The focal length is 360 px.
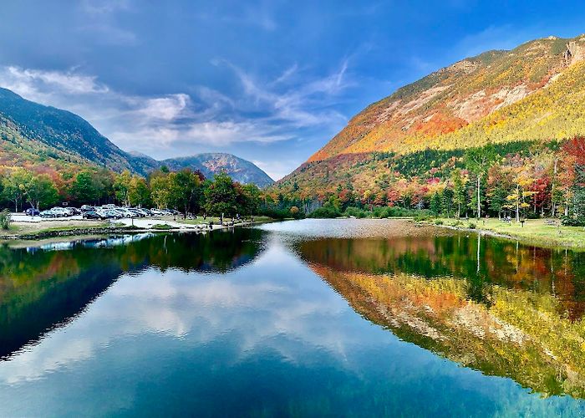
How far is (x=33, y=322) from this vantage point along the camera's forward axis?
18000 mm

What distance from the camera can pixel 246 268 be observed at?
110 feet

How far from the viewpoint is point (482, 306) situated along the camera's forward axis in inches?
803

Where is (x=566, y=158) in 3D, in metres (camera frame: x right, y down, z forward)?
(54.08, -9.99, 70.56)

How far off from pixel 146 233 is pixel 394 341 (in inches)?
2261

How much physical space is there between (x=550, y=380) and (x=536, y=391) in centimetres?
107

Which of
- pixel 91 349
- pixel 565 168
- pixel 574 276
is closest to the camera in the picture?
pixel 91 349

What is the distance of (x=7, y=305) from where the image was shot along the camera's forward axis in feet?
67.4

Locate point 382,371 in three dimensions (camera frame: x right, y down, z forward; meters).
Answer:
(3.35, 6.06, 13.32)

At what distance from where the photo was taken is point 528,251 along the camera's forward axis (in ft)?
133

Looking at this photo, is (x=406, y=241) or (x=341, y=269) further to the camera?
(x=406, y=241)

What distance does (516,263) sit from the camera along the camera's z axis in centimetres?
3306

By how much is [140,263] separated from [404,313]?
2613 centimetres

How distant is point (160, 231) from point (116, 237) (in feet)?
37.2

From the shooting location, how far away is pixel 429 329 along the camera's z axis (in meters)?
17.1

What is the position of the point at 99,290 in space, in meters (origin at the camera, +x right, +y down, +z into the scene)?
(-13.50, 5.69, 24.92)

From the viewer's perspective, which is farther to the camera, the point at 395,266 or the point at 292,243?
the point at 292,243

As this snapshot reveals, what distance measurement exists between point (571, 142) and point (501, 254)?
132 ft

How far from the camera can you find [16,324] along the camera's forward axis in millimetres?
17562

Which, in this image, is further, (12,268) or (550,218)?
(550,218)

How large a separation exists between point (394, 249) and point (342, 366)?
32.6 metres

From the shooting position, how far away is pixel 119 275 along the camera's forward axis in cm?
2973

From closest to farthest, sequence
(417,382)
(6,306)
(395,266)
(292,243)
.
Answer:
1. (417,382)
2. (6,306)
3. (395,266)
4. (292,243)
